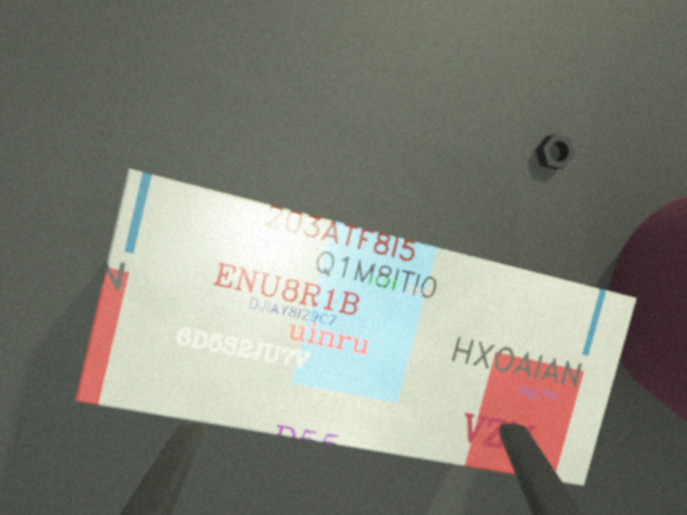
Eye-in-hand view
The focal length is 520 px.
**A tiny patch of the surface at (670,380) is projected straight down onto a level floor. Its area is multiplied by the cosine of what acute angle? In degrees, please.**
79 deg

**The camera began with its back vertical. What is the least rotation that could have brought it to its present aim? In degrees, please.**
78 deg

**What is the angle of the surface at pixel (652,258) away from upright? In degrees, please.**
12 deg

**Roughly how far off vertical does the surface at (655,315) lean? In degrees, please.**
11 deg

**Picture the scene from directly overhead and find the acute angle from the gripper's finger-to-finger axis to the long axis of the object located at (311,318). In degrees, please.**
15 deg

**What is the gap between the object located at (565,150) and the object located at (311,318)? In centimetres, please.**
5.7 centimetres

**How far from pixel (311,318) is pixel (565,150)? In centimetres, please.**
17.9 centimetres

